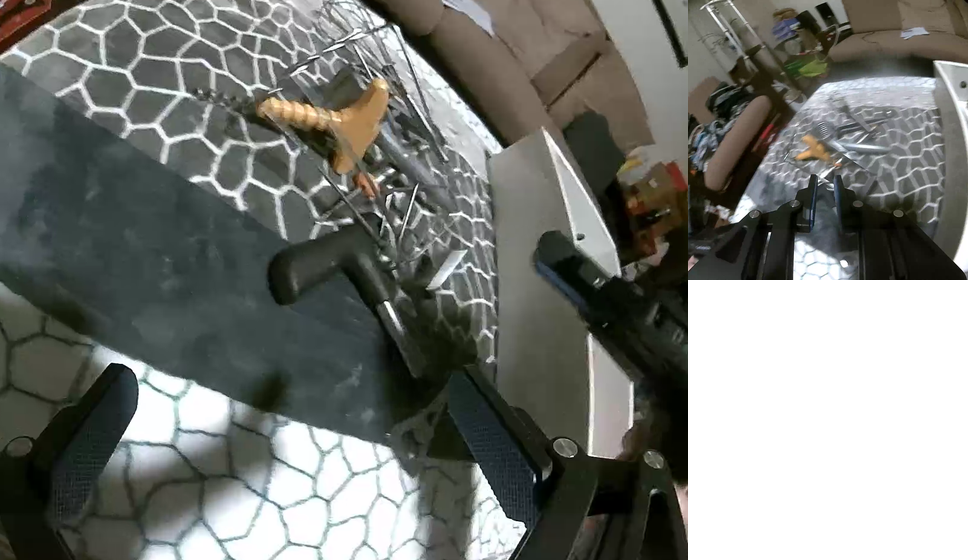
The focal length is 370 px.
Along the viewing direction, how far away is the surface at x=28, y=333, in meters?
0.107 m
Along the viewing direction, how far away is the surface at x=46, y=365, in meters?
0.110 m
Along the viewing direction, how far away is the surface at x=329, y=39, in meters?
0.307 m
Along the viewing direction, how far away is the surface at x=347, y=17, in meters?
0.351 m
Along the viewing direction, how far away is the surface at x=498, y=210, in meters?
0.425 m
